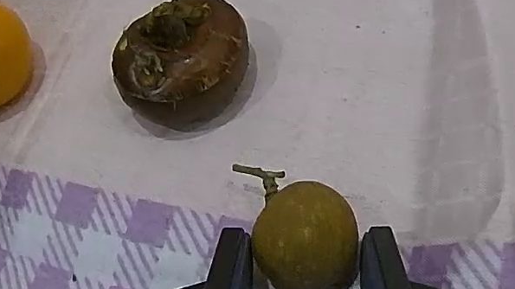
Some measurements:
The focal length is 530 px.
<question>With the lone mangosteen as the goal, is the required motion of the small brown longan to the left or to the right in the image?</question>
<answer>left</answer>
<question>Tell me if the lone mangosteen is up or down from the small brown longan in this photo.</question>
<answer>up</answer>
<question>Suppose the fingers open to 0.9 inches. Is the lone mangosteen too wide to slip between them? Yes or no?</question>
<answer>yes</answer>
